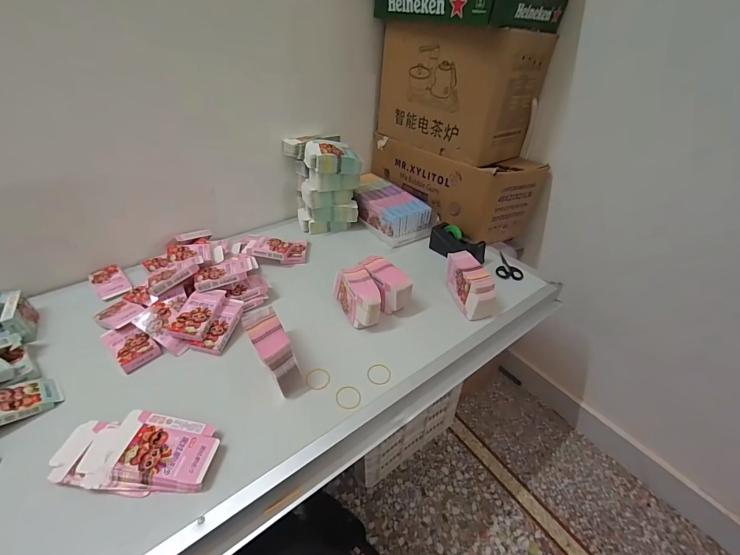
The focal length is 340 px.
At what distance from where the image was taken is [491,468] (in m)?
1.170

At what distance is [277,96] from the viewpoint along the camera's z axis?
114.2cm

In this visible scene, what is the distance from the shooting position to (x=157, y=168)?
1007mm

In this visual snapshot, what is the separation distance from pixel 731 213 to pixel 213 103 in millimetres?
1266

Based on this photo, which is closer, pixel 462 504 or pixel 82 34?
pixel 82 34

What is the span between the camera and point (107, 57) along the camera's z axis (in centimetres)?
88.4

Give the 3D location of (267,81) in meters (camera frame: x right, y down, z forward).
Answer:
(-0.342, -0.652, 1.113)

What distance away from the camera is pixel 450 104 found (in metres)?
0.908

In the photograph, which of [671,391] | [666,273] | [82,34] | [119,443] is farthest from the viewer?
[671,391]

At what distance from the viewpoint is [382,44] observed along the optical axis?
40.29 inches

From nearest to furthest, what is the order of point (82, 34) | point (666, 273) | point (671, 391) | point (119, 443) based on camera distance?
point (119, 443)
point (666, 273)
point (82, 34)
point (671, 391)

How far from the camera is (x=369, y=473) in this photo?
102.6cm

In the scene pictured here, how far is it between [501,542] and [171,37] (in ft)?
5.775

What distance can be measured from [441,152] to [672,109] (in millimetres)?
524

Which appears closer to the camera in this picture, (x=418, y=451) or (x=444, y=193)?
(x=444, y=193)

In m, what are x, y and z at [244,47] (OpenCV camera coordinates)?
(-0.395, -0.723, 1.053)

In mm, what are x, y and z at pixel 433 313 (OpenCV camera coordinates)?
(144, 82, 764)

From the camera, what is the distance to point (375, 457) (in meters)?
1.016

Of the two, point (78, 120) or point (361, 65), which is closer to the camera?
point (78, 120)

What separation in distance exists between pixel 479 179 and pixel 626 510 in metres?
1.186

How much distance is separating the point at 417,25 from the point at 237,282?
0.814 metres

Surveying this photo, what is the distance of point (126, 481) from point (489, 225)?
0.947 metres

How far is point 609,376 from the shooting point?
115.9 centimetres
